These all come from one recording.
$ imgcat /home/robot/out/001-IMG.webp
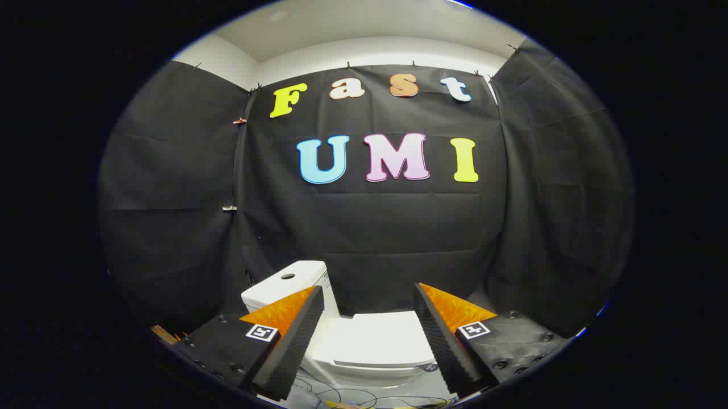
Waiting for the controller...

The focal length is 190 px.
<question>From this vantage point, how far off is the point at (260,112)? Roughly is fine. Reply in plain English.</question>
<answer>That's 110 centimetres.</answer>
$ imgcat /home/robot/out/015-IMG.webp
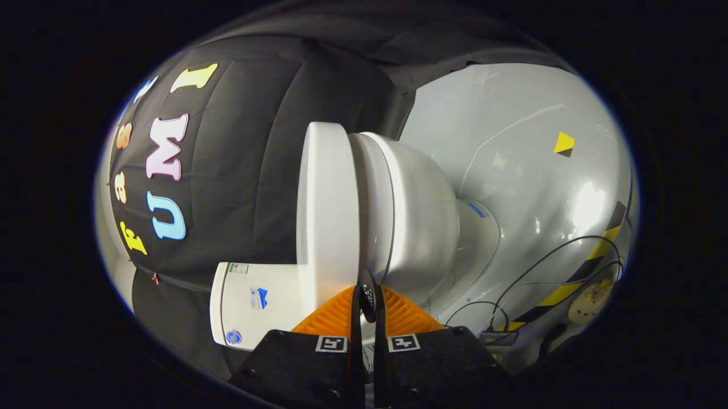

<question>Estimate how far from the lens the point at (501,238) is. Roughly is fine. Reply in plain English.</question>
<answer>Somewhere near 29 centimetres.</answer>
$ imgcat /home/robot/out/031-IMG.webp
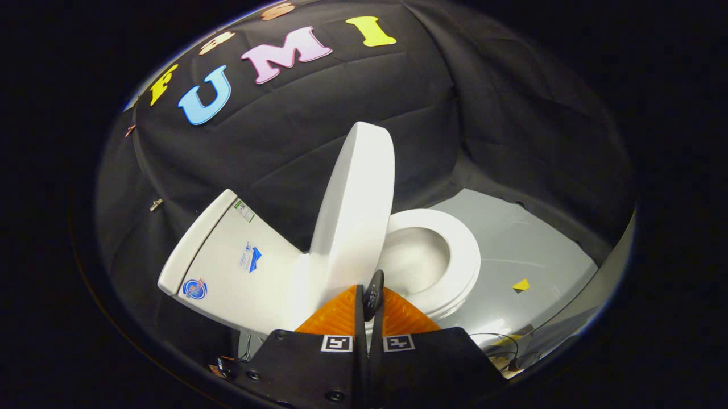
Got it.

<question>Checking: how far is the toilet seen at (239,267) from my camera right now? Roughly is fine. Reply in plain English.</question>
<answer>About 28 centimetres.</answer>
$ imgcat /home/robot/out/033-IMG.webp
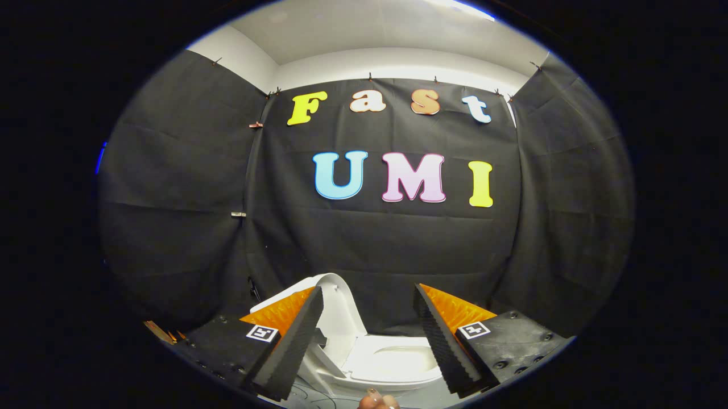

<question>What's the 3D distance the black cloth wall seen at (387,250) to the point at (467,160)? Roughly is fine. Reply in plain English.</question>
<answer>Straight line: 75 centimetres.</answer>
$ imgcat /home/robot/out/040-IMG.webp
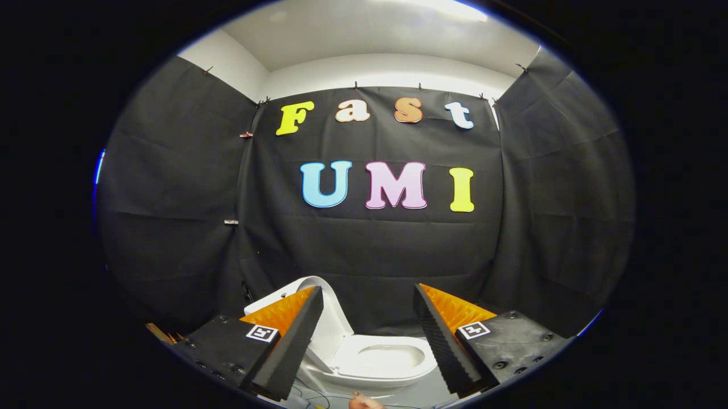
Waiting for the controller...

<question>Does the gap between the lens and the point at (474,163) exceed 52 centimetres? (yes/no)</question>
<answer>yes</answer>
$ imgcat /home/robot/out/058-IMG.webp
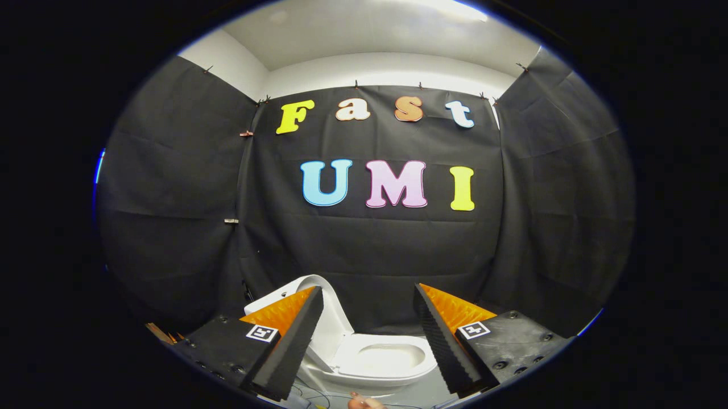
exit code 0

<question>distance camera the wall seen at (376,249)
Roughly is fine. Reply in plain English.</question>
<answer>About 97 centimetres from the camera.</answer>
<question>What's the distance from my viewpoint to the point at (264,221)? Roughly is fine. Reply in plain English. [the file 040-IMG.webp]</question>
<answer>Maybe 103 centimetres.</answer>
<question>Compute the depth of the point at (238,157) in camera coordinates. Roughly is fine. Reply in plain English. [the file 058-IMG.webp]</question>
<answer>Estimated at 110 centimetres.</answer>
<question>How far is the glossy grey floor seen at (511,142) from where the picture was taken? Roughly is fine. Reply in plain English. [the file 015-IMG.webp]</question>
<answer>It's 28 centimetres away.</answer>
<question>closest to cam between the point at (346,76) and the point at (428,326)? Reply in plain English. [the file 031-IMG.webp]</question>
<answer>The point at (428,326) is nearer.</answer>
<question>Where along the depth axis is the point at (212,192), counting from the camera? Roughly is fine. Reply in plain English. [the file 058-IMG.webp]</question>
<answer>Depth: 85 centimetres.</answer>
